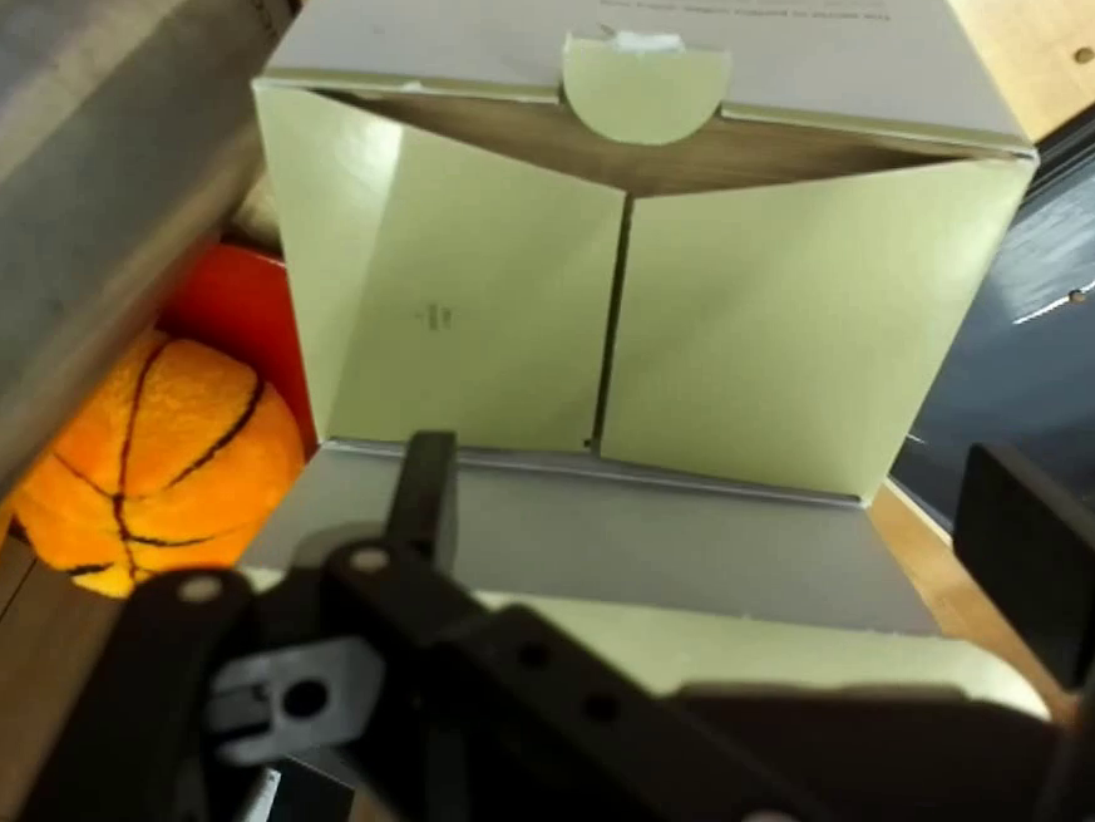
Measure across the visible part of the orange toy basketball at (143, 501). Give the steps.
Real size ≈ 12.8 cm
Endpoints: (79, 583), (250, 368)
Size in the image = √((250 - 79)² + (583 - 368)²) = 275 px
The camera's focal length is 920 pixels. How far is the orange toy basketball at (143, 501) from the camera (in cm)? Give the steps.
Depth = focal length × real size / size in the image = 920 × 12.8 / 275 = 42.8 cm
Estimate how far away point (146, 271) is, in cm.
27.2
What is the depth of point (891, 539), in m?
0.526
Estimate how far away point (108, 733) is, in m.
0.084
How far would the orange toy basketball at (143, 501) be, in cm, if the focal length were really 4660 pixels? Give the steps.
Depth = focal length × real size / size in the image = 4660 × 12.8 / 275 = 216.9 cm
